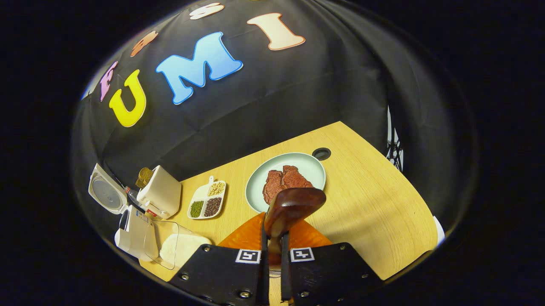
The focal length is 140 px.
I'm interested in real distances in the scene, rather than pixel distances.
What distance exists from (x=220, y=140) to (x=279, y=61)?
46.1 cm

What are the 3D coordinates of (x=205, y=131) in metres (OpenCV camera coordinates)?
(-0.301, -0.124, 0.544)

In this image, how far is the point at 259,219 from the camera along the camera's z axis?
0.390 feet

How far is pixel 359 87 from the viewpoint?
413 millimetres

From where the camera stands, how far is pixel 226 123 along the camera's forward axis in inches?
21.24

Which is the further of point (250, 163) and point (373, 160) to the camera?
point (250, 163)

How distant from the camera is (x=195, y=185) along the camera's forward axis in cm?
50.1

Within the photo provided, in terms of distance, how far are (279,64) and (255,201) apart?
54.3 centimetres

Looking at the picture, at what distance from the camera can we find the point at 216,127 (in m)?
0.54

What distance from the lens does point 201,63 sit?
38.2cm

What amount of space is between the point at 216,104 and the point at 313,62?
0.44 m

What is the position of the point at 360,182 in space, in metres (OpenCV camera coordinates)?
(0.191, 0.067, 0.247)

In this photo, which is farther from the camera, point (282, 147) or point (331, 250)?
point (282, 147)

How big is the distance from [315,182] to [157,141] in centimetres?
74.2

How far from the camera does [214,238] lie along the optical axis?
0.26 m

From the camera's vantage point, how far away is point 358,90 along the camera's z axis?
0.42 metres

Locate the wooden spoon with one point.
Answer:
(294, 203)

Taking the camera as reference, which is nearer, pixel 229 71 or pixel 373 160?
pixel 373 160
